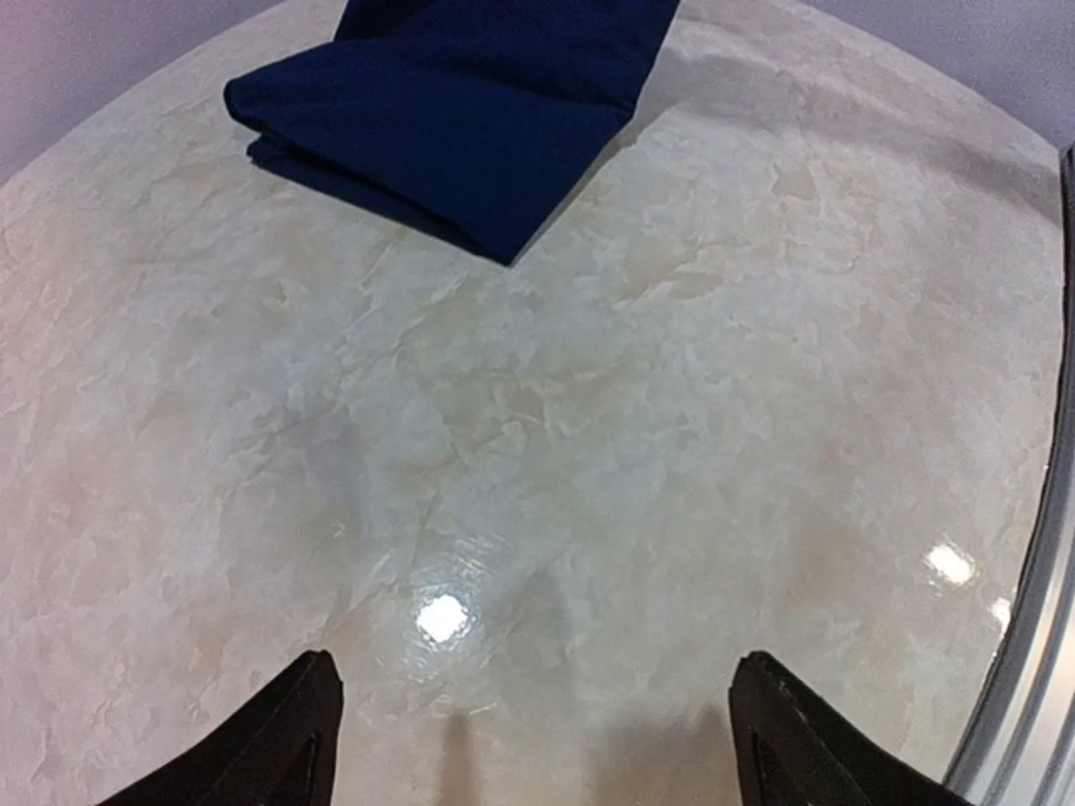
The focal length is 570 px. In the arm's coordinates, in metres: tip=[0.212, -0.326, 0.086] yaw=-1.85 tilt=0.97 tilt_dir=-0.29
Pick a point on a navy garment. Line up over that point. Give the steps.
Navy garment: pixel (454, 118)
Spot straight below the gripper: (530, 694)
Offset right in the picture ≈ -0.042 m
Offset up in the picture ≈ 0.265 m
Picture right, in the arm's axes = (cos(yaw), sin(yaw)) = (cos(-1.85), sin(-1.85)) = (-0.276, -0.961)
Picture up, in the arm's axes = (-sin(yaw), cos(yaw)) = (0.961, -0.276)
Move = offset right × picture right + offset up × picture up = -0.042 × (-0.276, -0.961) + 0.265 × (0.961, -0.276) = (0.266, -0.033) m
New position = tip + move = (0.212, -0.326) + (0.266, -0.033) = (0.478, -0.359) m
Length of the move = √(0.266² + (-0.033)²) = 0.268 m
Lined up to begin with (within 0.02 m)? 0.268 ≥ 0.02, so no
